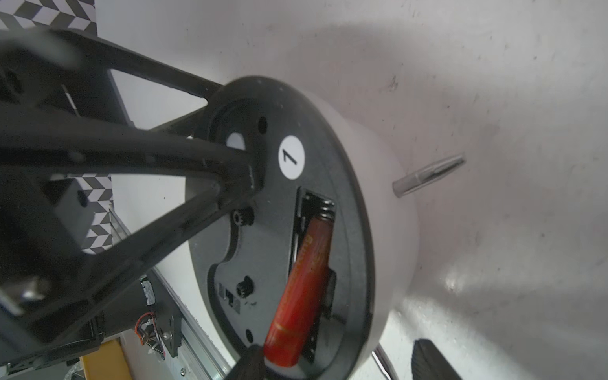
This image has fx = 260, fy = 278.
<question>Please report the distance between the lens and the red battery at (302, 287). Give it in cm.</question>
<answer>9</answer>
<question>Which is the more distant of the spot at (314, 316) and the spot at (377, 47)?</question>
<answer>spot at (377, 47)</answer>
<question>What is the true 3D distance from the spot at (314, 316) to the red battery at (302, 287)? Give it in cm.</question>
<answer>1</answer>
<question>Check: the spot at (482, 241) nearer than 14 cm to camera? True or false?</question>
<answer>true</answer>
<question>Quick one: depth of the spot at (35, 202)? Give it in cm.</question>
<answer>8</answer>
